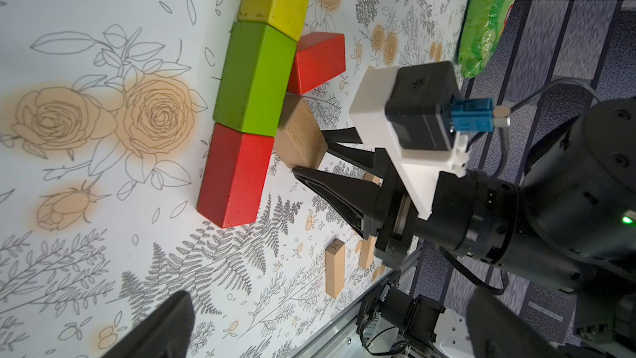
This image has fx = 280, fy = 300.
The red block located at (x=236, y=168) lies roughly 10.0 centimetres from the fingertips.
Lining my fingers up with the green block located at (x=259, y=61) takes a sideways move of 3.9 centimetres left.
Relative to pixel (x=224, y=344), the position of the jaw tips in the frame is higher.
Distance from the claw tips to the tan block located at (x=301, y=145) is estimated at 13.1 centimetres.
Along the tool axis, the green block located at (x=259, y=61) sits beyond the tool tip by 10.5 centimetres.
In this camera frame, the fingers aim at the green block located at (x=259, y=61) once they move up.
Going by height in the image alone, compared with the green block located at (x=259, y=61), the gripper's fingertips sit lower.
